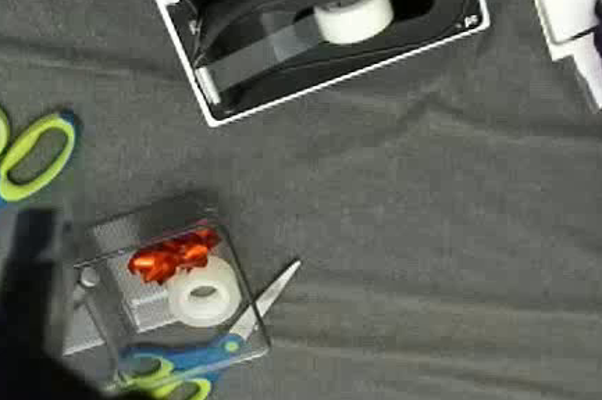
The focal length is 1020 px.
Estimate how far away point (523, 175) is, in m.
0.75
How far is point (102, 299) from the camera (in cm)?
77.9
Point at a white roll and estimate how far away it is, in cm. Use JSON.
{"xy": [202, 290], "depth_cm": 77.8}
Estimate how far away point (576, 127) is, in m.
0.74
